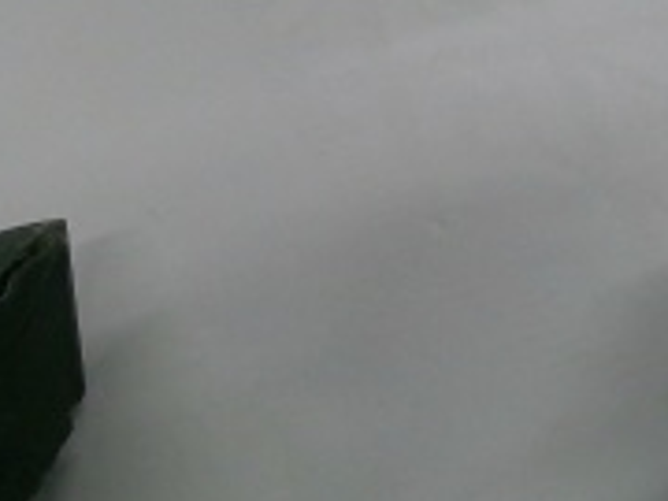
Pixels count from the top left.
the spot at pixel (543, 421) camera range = 4.1 inches
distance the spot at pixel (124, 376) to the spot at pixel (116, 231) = 0.9 inches
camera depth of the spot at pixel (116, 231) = 4.6 inches
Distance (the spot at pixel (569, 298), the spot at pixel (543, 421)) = 0.7 inches
